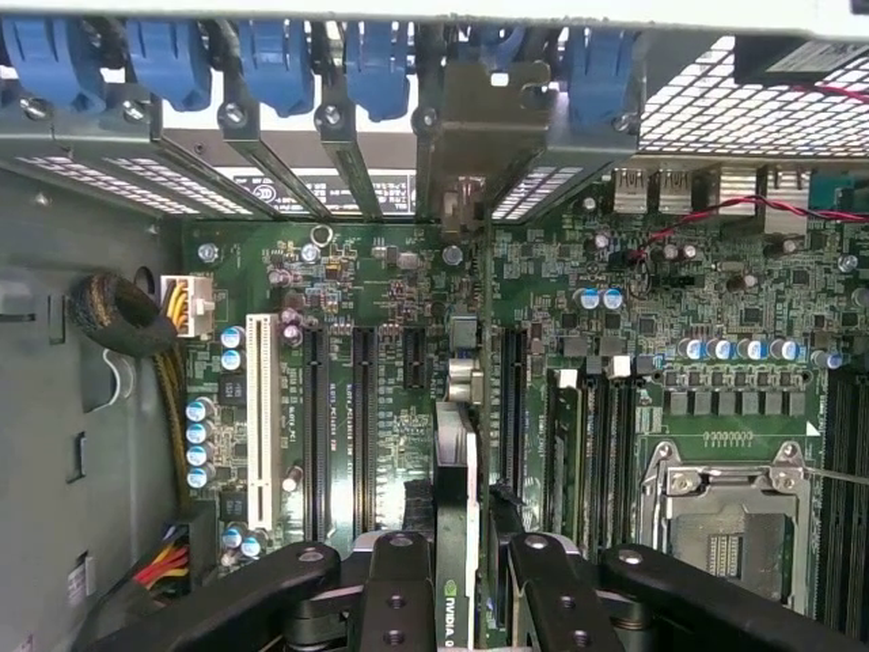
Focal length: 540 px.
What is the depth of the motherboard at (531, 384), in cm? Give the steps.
Physical size ≈ 27.3 cm
Edges: (187, 359), (826, 407)
Apparent size = √((826 - 187)² + (407 - 359)²) = 641 px
Depth = focal length × physical size / apparent size = 540 × 27.3 / 641 = 23.0 cm
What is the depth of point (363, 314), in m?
0.221
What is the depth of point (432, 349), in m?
0.223
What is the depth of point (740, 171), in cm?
19.3
